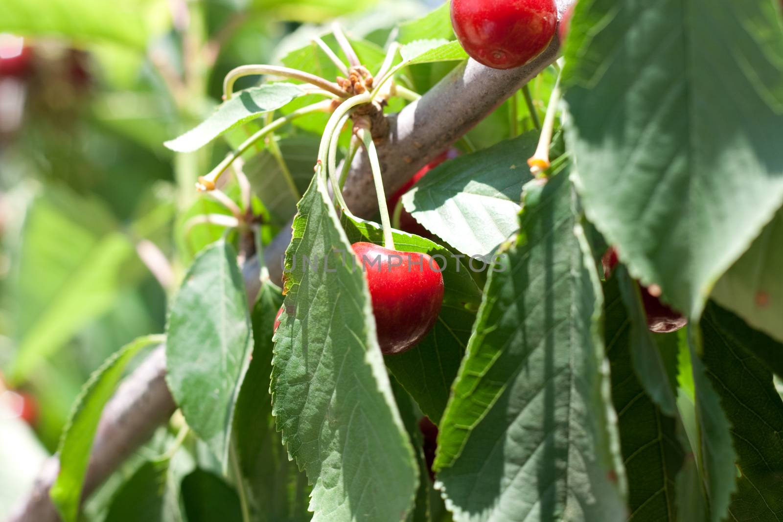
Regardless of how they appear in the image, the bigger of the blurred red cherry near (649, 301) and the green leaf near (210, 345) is the green leaf.
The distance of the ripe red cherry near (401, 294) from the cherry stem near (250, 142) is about 2.3 inches.
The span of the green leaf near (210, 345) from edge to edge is 0.8 inches.
